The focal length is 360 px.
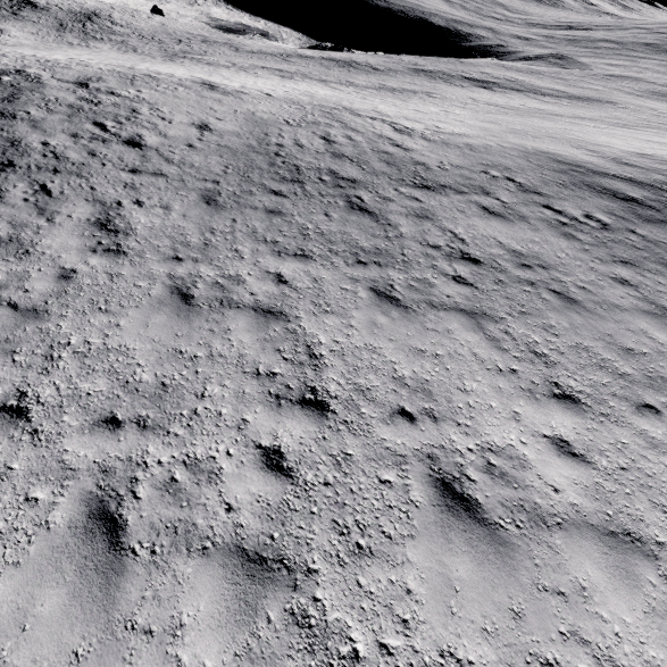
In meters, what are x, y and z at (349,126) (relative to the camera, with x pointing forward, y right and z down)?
(16.39, 0.70, -9.43)

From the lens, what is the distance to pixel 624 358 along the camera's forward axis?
6902 mm

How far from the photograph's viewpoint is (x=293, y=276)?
7.79 m

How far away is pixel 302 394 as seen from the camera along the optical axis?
5558 millimetres

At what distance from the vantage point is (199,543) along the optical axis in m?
3.94

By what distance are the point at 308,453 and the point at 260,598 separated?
163 cm

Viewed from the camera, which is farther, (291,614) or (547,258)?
(547,258)

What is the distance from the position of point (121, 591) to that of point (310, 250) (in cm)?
693

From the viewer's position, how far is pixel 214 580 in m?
3.71

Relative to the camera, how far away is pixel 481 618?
3.71 meters

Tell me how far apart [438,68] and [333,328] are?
5724 cm

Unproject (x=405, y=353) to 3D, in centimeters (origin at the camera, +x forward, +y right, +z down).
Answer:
(642, 124, 35)

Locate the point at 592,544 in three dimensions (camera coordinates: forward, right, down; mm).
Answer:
(4344, 2995, 2445)

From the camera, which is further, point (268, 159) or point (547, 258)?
point (268, 159)

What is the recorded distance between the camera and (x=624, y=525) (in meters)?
4.56

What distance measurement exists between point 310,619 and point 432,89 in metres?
45.7

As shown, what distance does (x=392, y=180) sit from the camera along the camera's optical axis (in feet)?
39.5

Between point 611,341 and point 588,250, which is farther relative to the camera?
point 588,250

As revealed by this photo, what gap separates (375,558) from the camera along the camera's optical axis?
158 inches

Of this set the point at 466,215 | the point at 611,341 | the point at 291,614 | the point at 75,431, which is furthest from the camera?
the point at 466,215

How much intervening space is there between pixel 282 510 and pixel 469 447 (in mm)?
2705

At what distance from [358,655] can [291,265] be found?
6.59m

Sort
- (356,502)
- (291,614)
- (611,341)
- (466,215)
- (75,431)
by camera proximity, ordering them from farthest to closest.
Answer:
1. (466,215)
2. (611,341)
3. (75,431)
4. (356,502)
5. (291,614)
